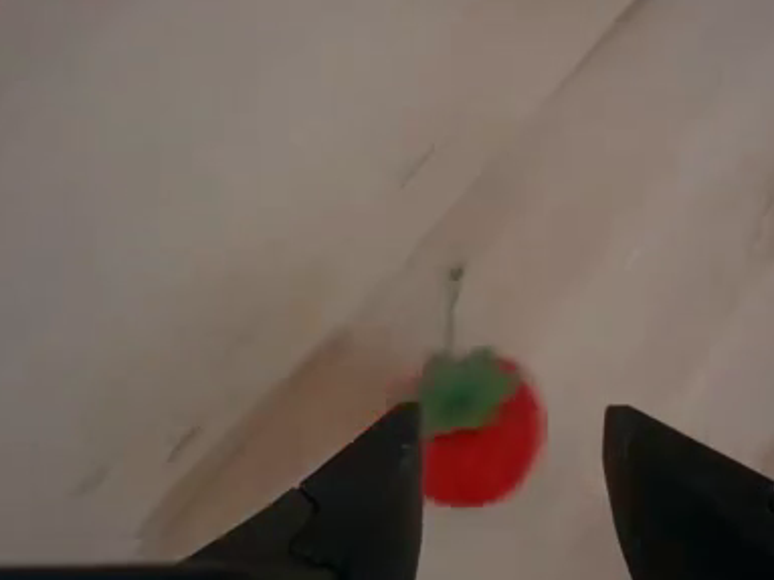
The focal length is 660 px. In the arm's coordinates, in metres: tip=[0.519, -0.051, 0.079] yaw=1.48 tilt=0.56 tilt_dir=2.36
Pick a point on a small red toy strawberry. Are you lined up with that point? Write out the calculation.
Small red toy strawberry: pixel (479, 403)
Spot straight below the gripper: (389, 415)
Offset right in the picture: about 0.013 m
Offset up in the picture: about 0.004 m
Picture right, in the arm's axes = (cos(yaw), sin(yaw)) = (cos(1.48), sin(1.48)) = (0.091, 0.996)
Picture up, in the arm's axes = (-sin(yaw), cos(yaw)) = (-0.996, 0.091)
Move = offset right * picture right + offset up * picture up = 0.013 * (0.091, 0.996) + 0.004 * (-0.996, 0.091) = (-0.003, 0.013) m
Target = tip + move = (0.519, -0.051) + (-0.003, 0.013) = (0.516, -0.038) m
Length of the move = sqrt((-0.003)^2 + 0.013^2) = 0.013 m
Lined up (within 0.02 m)? 0.013 < 0.02, so yes
